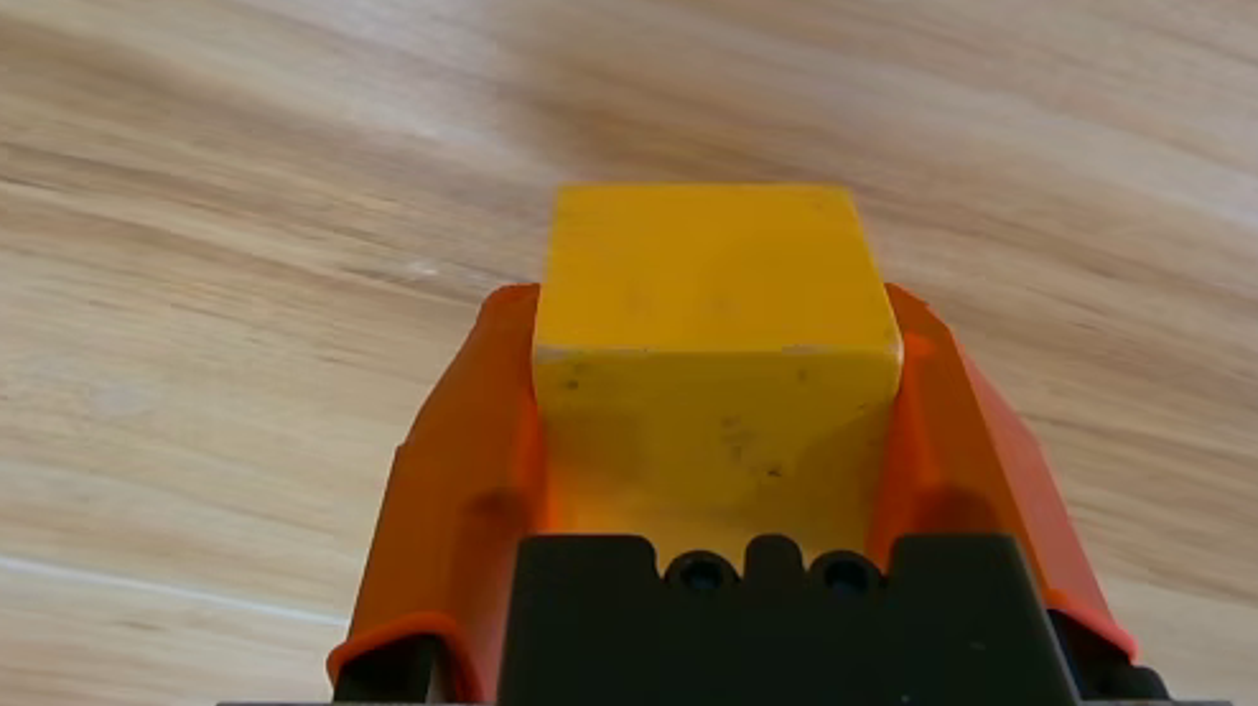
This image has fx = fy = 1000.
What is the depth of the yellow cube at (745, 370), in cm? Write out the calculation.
Real size ≈ 4.1 cm
Endpoints: (533, 370), (902, 370)
Size in pixels = 902 - 533 = 369 px
Distance = focal length × real size / size in pixels = 1000 × 4.1 / 369 = 11.1 cm
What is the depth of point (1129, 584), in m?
0.24
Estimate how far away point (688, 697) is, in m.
0.07
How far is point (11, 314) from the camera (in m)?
0.18
